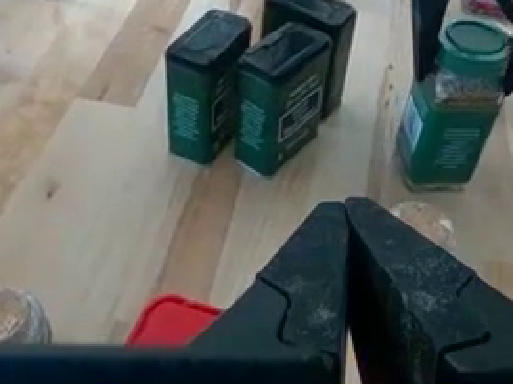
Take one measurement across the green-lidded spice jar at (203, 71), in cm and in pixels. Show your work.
Actual span ≈ 9.6 cm
Edge pixels: (190, 160), (212, 10)
Span in pixels = √((212 − 190)² + (160 − 10)²) = 152 px
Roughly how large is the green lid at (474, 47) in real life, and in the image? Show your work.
Actual span ≈ 3.8 cm
Edge pixels: (442, 45), (509, 51)
Span in pixels = √((509 − 442)² + (51 − 45)²) = 67 px
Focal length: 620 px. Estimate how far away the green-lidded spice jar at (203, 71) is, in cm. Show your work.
Distance = focal length × actual span ÷ span in pixels = 620 × 9.6 ÷ 152 = 39.2 cm
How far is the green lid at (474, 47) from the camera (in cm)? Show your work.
Distance = focal length × actual span ÷ span in pixels = 620 × 3.8 ÷ 67 = 35.2 cm
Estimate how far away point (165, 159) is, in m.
0.41
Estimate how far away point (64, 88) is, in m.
0.45
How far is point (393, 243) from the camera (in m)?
0.09
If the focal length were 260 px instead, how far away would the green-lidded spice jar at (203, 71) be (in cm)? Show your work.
Distance = focal length × actual span ÷ span in pixels = 260 × 9.6 ÷ 152 = 16.4 cm
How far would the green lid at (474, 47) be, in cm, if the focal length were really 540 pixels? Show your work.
Distance = focal length × actual span ÷ span in pixels = 540 × 3.8 ÷ 67 = 30.6 cm
